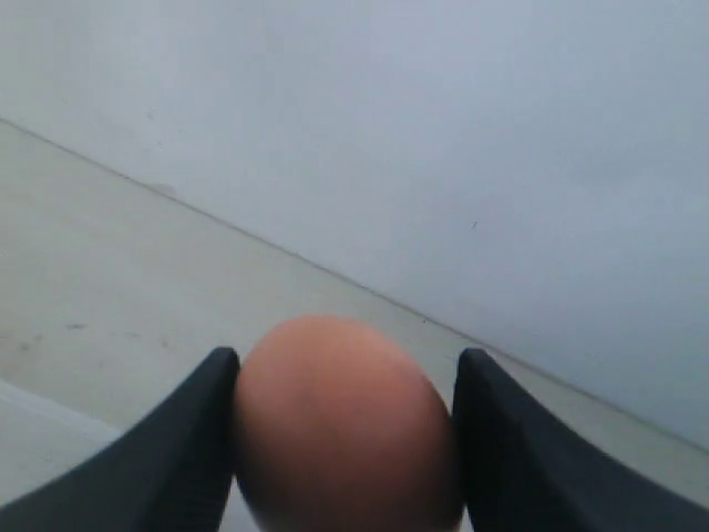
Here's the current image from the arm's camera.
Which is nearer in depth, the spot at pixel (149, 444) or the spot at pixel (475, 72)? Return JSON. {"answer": "spot at pixel (149, 444)"}
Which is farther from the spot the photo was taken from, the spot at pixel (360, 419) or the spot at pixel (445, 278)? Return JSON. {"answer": "spot at pixel (445, 278)"}
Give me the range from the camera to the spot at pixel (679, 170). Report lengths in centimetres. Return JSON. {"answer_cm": 26.7}
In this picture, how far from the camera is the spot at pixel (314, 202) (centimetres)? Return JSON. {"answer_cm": 37.1}
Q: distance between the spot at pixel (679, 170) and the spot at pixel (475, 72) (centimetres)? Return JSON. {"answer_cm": 10.9}
